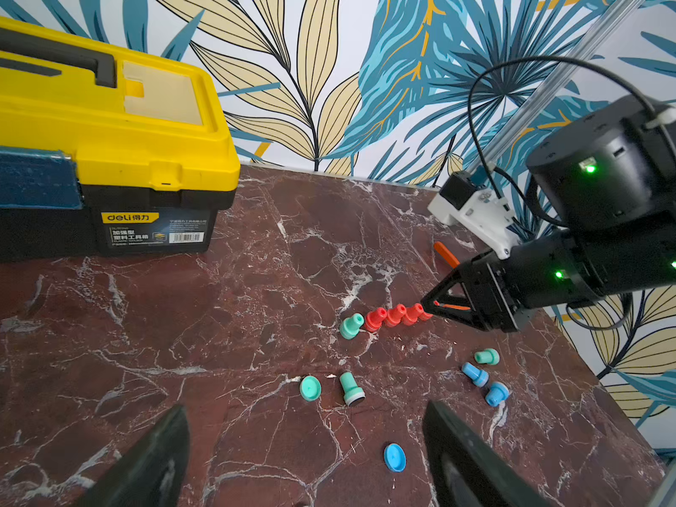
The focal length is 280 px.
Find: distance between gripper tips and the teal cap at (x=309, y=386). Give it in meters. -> 0.285
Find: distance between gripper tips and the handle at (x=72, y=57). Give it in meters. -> 0.374
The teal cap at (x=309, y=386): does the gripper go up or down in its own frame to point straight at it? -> down
